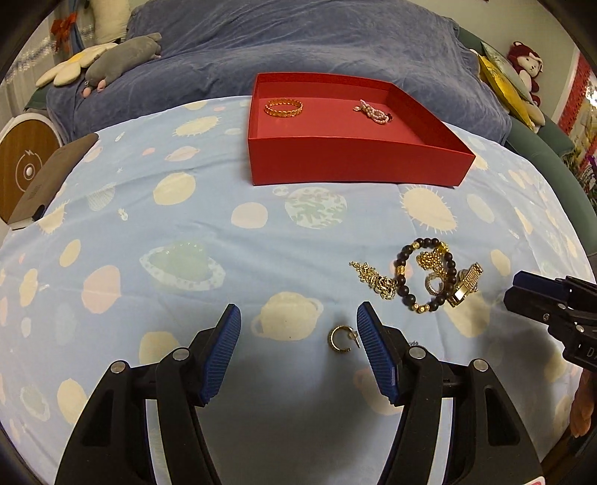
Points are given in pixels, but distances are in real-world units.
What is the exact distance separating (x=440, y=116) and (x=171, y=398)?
1.066m

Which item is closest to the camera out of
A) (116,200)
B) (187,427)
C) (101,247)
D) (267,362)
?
(187,427)

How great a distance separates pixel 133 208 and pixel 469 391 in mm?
269

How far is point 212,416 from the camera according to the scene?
0.333 ft

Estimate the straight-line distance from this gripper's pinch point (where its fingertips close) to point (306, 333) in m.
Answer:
0.017

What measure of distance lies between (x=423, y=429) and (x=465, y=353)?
131 millimetres

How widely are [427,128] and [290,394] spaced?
0.351 m

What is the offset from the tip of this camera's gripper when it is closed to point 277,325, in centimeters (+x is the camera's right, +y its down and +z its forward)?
(-1.3, 1.1, 0.6)

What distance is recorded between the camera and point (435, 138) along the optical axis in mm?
248

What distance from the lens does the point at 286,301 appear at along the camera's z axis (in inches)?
5.75

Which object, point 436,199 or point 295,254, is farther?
point 436,199

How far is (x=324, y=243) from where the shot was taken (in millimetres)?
173

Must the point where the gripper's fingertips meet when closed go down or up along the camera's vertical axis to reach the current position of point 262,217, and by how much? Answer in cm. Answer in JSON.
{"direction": "up", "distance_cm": 6.1}

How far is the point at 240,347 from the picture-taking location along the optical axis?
5.01 inches

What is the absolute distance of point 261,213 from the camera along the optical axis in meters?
0.184

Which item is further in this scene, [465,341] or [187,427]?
[465,341]

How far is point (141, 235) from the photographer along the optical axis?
0.539 feet

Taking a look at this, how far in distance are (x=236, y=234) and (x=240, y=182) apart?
2.37 inches

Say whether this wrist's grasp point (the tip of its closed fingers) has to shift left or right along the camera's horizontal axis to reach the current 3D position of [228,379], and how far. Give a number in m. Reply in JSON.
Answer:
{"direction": "left", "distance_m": 0.042}

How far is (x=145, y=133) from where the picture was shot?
260 millimetres

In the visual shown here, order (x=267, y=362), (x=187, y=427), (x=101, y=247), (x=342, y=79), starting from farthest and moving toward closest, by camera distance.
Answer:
(x=342, y=79) > (x=101, y=247) > (x=267, y=362) > (x=187, y=427)

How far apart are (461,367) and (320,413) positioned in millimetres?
82

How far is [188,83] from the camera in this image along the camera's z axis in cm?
57.4

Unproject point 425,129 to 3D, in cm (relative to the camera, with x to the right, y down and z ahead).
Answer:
(18.2, -17.5, 26.4)

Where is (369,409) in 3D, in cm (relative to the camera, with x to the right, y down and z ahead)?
(4.2, 9.5, 11.0)

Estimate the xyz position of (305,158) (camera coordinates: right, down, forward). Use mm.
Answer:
(4, -77, 184)

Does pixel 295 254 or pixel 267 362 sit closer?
pixel 267 362
